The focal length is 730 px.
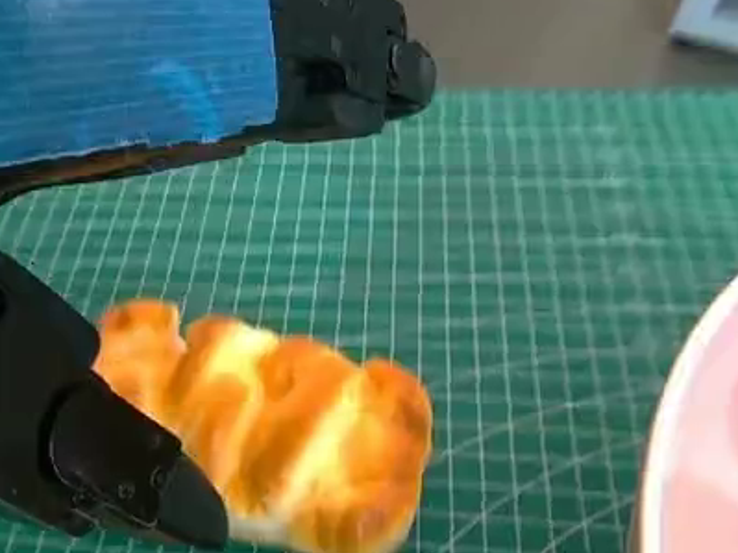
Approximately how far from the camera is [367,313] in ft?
0.898

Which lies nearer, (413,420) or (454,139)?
(413,420)

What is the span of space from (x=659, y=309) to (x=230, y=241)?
0.536 ft

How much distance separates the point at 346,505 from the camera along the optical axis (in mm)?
192

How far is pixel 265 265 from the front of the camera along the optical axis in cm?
28.7

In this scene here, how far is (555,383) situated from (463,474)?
4.6 cm

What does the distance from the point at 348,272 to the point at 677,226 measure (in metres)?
0.129

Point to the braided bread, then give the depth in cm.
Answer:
(274, 426), 19.8 cm

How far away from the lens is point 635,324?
27.1cm

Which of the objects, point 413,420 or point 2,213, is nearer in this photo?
point 413,420

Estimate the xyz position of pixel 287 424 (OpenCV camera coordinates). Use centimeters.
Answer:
(-2.2, 4.0, 19.8)

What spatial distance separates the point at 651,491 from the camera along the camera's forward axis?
0.133m

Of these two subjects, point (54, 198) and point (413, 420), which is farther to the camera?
point (54, 198)

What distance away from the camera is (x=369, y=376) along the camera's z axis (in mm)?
212

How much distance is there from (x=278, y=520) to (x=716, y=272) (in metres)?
0.188

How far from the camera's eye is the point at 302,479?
19.2cm

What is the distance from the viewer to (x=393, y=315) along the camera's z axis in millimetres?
273

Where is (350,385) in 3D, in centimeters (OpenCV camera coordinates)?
(-0.6, 3.0, 20.7)
